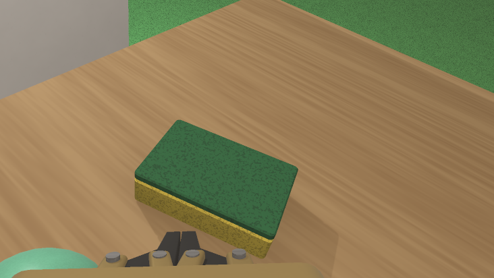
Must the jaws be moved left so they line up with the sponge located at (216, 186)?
Nope
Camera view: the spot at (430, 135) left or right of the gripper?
Right
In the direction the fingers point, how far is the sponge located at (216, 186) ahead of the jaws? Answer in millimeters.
Approx. 87 mm
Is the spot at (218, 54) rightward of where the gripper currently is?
Yep
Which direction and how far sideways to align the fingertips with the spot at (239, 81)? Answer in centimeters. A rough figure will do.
5 cm to the right
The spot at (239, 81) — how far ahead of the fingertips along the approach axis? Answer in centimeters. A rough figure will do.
Approx. 24 cm
